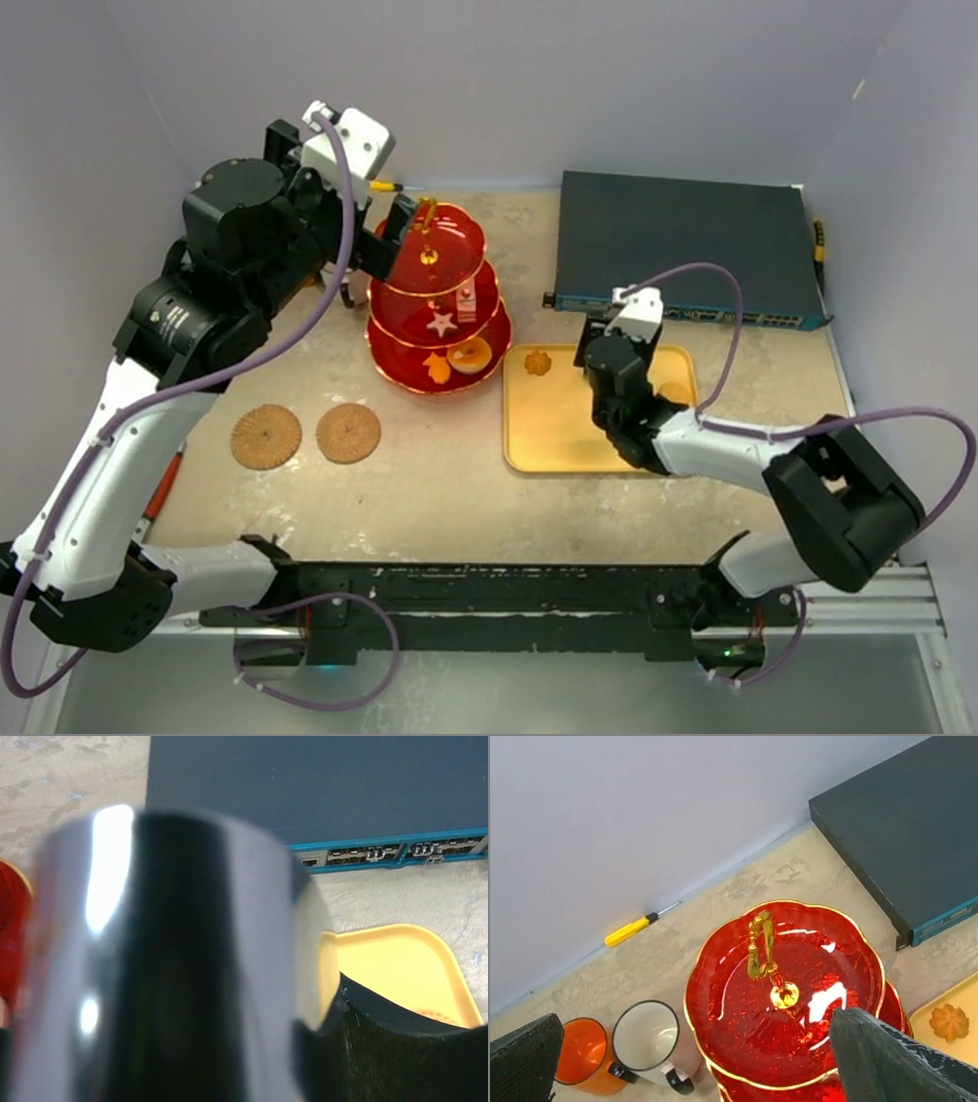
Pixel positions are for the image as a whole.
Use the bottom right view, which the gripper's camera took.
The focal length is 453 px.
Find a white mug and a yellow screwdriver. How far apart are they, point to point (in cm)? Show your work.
White mug: at (651, 1040), depth ~ 58.5 cm
Yellow screwdriver: at (632, 929), depth ~ 75.0 cm
Offset in the image plane ~ 15.8 cm
Depth offset = 75.0 - 58.5 = 16.5 cm
Straight-line distance = sqrt(offset in the image plane**2 + depth offset**2) = sqrt(15.8**2 + 16.5**2) = 22.8 cm
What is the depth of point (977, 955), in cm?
57.0
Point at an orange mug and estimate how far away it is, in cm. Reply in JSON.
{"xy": [585, 1056], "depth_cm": 61.9}
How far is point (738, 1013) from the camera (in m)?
0.365
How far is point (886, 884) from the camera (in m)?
0.608
